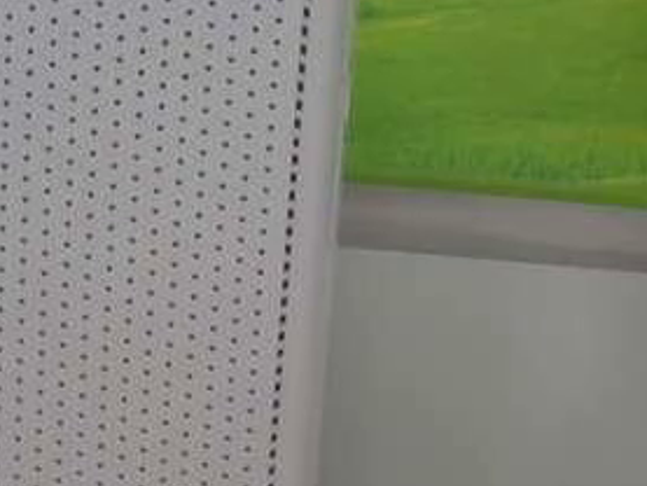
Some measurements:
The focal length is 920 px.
> Find the distance between the surface at (575, 372) and the surface at (92, 113). No need to be exact.
0.8 meters.
> Camera-to-surface at (547, 178) range? No need to be exact.
1.2 meters.
> Between the surface at (582, 260) and the surface at (251, 279), which is further from where the shot was taken?
The surface at (582, 260).
> So how far away from us is the surface at (601, 150) in this picture? No need to be exact.
1.2 meters.
> Depth estimate for the surface at (575, 372), please. No need to be exact.
1.2 meters.
> How far away from the viewer does the surface at (388, 110) sit? No need to be exact.
1.3 meters.
> What's the camera's distance to the surface at (92, 113)? No need to be exact.
0.7 meters.
